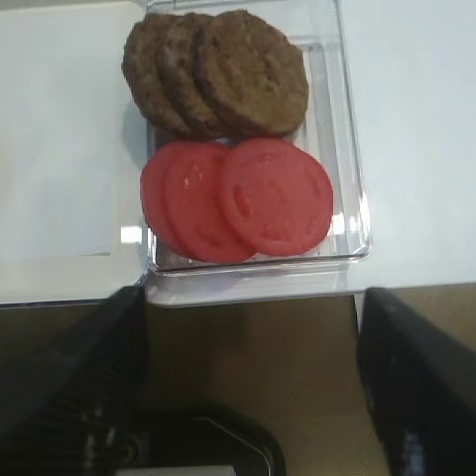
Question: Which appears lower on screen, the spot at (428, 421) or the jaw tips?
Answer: The spot at (428, 421) is lower in the photo.

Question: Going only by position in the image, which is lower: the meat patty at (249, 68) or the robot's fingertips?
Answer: The robot's fingertips are lower in the image.

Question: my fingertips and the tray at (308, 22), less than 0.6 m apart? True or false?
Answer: True

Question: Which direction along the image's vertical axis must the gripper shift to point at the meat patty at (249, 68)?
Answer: As shown by the wrist cam, the gripper reaches the meat patty at (249, 68) in aim by moving up.

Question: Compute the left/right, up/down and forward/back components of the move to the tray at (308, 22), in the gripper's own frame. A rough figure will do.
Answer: Measured from the fingertips in the gripper's own frame, the tray at (308, 22) lies 0.04 m right, 0.07 m up and 0.31 m forward.

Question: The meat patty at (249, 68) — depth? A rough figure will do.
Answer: The meat patty at (249, 68) lies at roughly 0.32 m from the camera.

